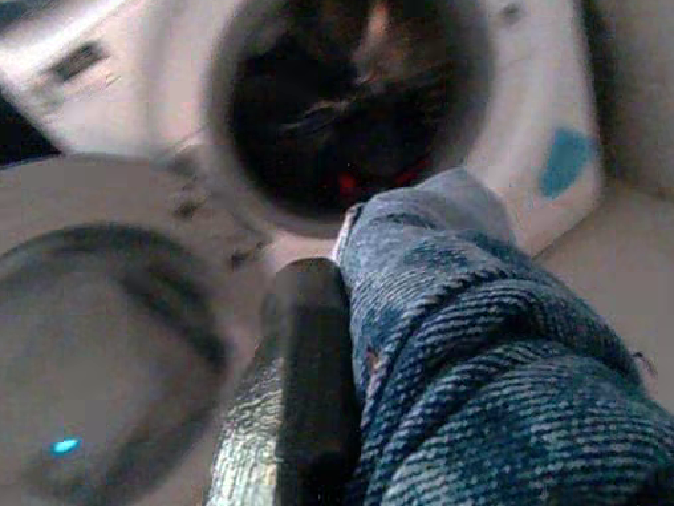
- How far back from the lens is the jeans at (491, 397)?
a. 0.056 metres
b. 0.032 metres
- a
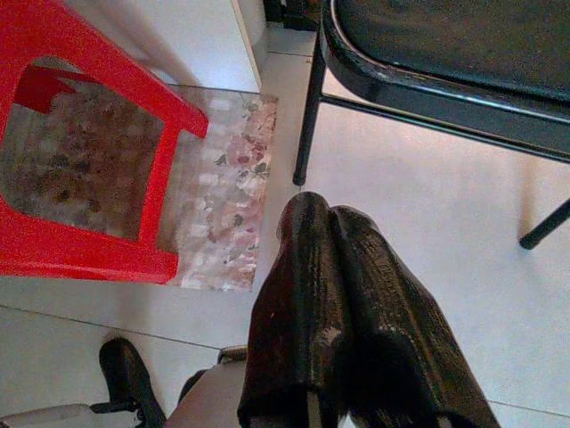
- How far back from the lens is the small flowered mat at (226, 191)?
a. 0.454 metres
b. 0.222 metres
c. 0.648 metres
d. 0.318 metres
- c
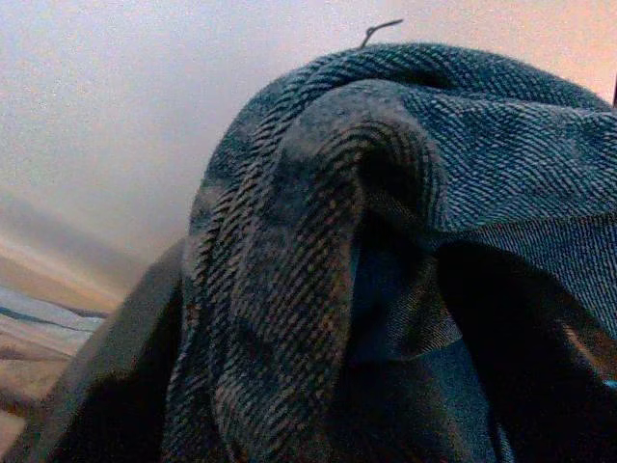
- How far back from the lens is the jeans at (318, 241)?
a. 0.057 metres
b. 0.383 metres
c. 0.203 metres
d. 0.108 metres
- a
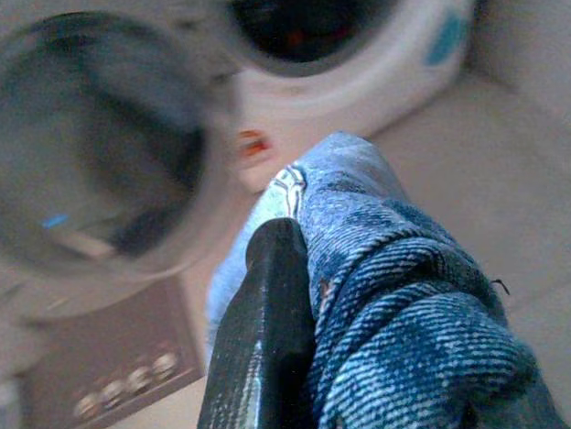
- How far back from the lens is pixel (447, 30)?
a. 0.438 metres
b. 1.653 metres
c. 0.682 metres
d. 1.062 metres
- c
